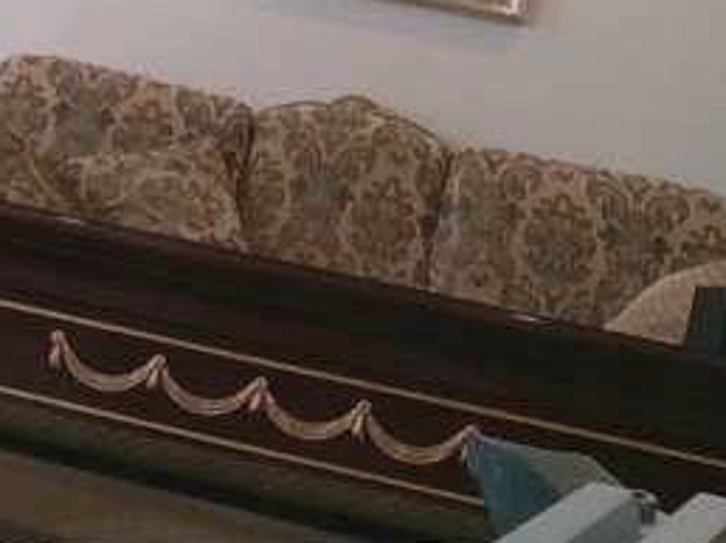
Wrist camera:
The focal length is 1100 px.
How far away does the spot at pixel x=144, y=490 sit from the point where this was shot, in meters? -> About 2.291m.
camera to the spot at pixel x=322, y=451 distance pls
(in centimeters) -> About 117.3cm.
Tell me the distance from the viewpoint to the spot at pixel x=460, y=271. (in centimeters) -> About 292.5cm.
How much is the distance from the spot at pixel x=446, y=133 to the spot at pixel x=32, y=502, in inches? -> About 70.1in.
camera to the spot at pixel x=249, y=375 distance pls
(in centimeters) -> About 116.8cm.
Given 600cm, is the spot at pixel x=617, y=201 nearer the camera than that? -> Yes.
